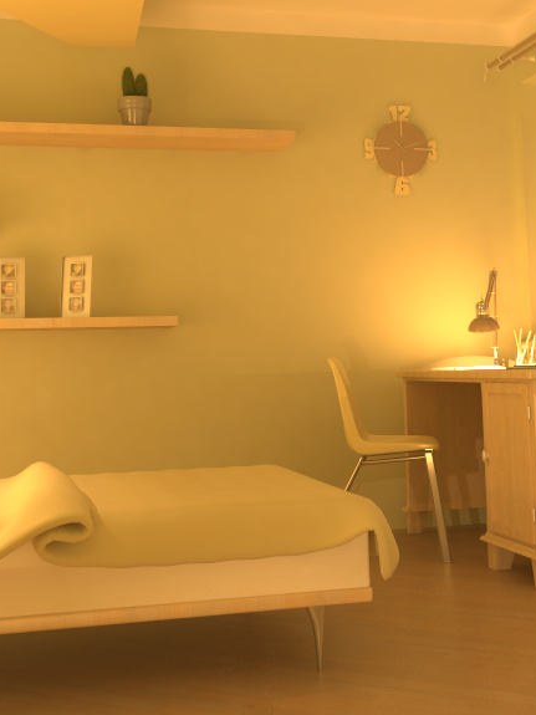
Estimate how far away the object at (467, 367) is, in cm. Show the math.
Edges: (431, 369), (503, 369)
Actual size: about 31.9 cm
Size in the image = 503 - 431 = 72 px
Focal length: about 1100 px
Distance = focal length * actual size / size in the image = 1100 * 31.9 / 72 = 487.4 cm
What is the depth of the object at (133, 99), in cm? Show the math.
Edges: (129, 67), (123, 124)
Actual size: about 25.0 cm
Size in the image = sqrt((129 - 123)^2 + (124 - 67)^2) = 57 px
Distance = focal length * actual size / size in the image = 1100 * 25.0 / 57 = 482.5 cm
